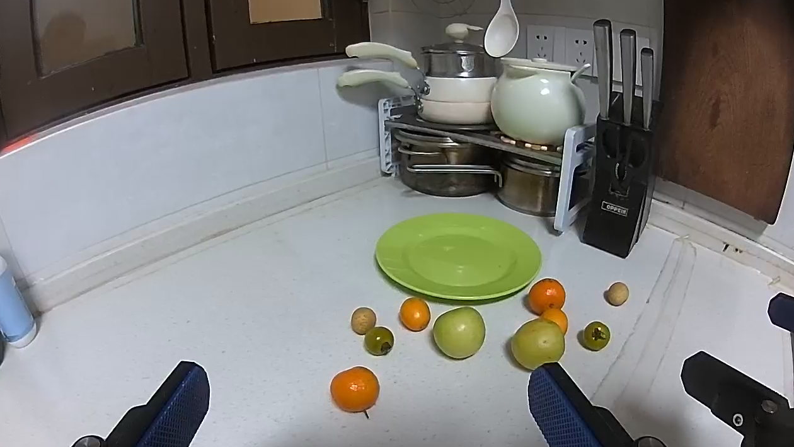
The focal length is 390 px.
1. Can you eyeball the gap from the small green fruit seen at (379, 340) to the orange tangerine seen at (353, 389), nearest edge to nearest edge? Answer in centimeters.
5 cm.
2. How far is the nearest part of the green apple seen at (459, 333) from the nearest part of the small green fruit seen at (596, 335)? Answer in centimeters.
11 cm.
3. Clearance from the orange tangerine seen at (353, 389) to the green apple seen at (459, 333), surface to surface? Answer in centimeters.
7 cm.
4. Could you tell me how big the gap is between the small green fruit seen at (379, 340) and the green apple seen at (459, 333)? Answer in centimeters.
4 cm.
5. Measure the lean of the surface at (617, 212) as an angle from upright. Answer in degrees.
9°.
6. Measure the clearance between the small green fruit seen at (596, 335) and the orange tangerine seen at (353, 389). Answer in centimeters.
21 cm.
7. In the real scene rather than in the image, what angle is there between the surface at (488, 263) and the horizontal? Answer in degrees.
2°.
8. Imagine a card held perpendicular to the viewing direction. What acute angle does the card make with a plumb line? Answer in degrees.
26°.
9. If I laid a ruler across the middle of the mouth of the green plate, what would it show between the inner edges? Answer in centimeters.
19 cm.
